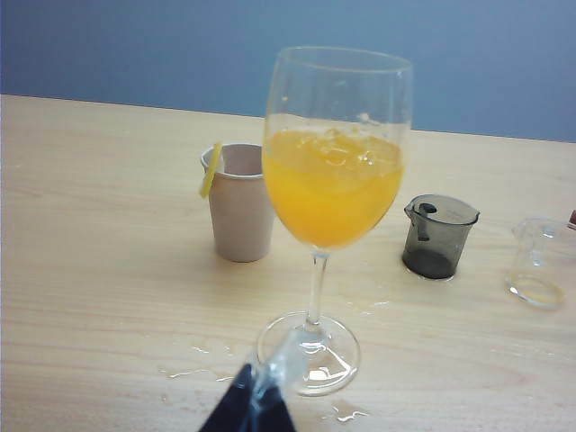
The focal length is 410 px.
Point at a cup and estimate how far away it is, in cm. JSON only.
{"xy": [240, 209], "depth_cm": 34.2}
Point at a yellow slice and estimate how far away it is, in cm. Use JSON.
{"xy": [209, 177], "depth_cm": 32.1}
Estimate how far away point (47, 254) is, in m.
0.37
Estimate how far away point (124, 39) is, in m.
0.72
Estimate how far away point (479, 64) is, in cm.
71.5
